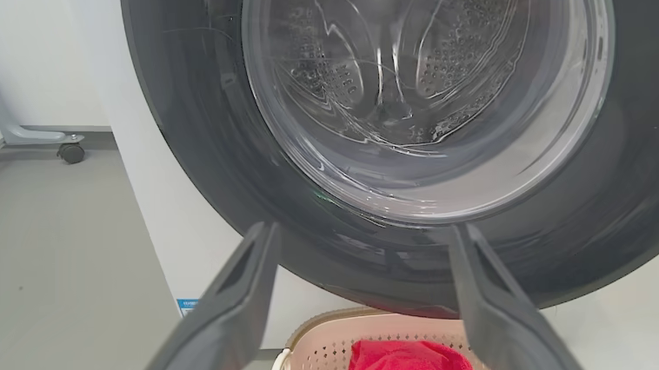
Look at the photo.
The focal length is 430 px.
> Between pixel x=197, y=68 and pixel x=67, y=300, how much farther out is the latter? Report lengths in inches. No need to be exact.
10 inches
> Which one is more distant from the lens: pixel x=83, y=138 or pixel x=319, y=305?
pixel x=83, y=138
> what is distance between pixel x=83, y=138 and pixel x=171, y=214
Report lengths in inches. No need to be exact.
29 inches
> distance from camera to pixel x=325, y=171? Report lengths in inches. No need to be exact.
18 inches
> Along the viewing direction, how far away is pixel x=262, y=0? Report lengths in inches. No need to be exact.
15 inches
